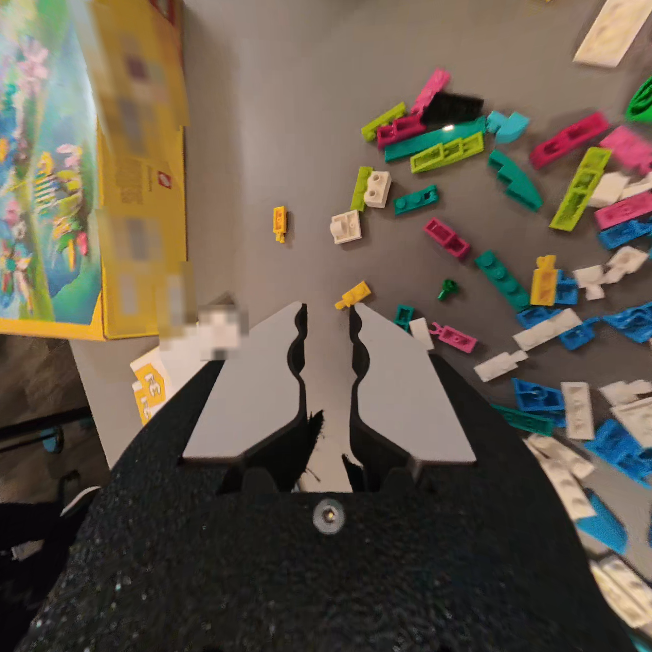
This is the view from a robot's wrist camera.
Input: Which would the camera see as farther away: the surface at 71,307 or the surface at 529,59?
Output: The surface at 71,307
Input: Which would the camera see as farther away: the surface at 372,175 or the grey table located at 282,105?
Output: The grey table located at 282,105
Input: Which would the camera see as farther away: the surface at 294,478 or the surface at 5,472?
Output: The surface at 5,472
